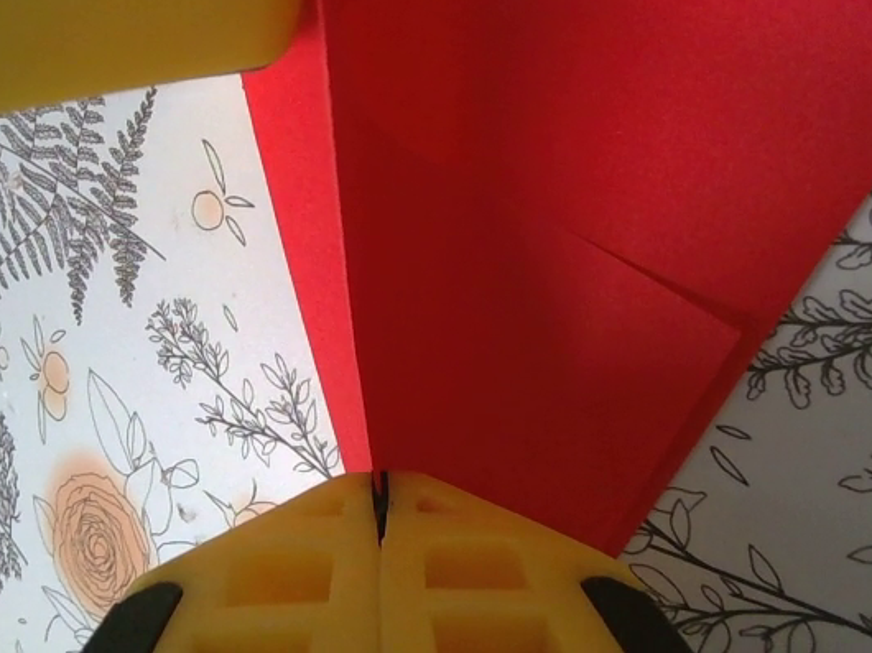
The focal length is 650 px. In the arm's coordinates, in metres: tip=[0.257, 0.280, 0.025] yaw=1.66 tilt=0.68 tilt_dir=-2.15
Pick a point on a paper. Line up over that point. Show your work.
Paper: at (548, 196)
Spot straight below the gripper: (421, 477)
Error right in the image ≈ 0.022 m
Error up in the image ≈ 0.044 m
Image right, in the arm's axes = (cos(yaw), sin(yaw)) = (cos(1.66), sin(1.66)) = (-0.089, 0.996)
Image up, in the arm's axes = (-sin(yaw), cos(yaw)) = (-0.996, -0.089)
Move = error right * image right + error up * image up = 0.022 * (-0.089, 0.996) + 0.044 * (-0.996, -0.089) = (-0.046, 0.018) m
Goal = tip + move = (0.257, 0.280) + (-0.046, 0.018) = (0.211, 0.298) m
Length of the move = sqrt((-0.046)^2 + 0.018^2) = 0.049 m
Lined up to begin with (within 0.02 m)? 0.049 >= 0.02, so no
